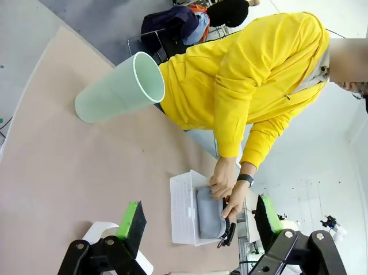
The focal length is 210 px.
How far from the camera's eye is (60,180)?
298 millimetres

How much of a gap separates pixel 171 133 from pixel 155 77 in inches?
13.70

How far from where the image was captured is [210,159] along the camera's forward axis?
3.222 feet

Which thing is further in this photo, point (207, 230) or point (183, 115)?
point (183, 115)

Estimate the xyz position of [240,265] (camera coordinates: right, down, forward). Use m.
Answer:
(0.565, 1.242, 1.768)

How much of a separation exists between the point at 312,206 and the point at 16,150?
3.87 meters

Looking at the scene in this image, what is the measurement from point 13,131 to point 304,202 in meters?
3.87

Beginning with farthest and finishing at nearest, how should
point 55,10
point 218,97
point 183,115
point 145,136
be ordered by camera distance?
point 55,10
point 183,115
point 218,97
point 145,136

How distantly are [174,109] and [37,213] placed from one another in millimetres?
612

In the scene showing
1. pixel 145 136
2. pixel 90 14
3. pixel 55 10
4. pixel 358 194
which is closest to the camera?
pixel 145 136

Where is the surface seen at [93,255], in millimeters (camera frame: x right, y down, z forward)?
(-45, 58, 86)

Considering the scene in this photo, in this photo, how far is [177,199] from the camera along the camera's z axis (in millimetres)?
575

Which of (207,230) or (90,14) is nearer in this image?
(207,230)

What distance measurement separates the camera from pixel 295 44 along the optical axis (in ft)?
1.71

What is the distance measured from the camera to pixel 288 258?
7.8 centimetres

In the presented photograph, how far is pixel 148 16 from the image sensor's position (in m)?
1.87

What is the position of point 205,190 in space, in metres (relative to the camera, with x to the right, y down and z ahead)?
(0.075, 0.174, 0.710)

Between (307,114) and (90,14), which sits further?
(307,114)

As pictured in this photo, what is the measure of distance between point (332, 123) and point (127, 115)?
3882 millimetres

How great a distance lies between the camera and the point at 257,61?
20.85 inches

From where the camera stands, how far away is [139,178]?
49.1cm

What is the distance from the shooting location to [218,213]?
68.6 centimetres

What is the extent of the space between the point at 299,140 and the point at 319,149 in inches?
17.58
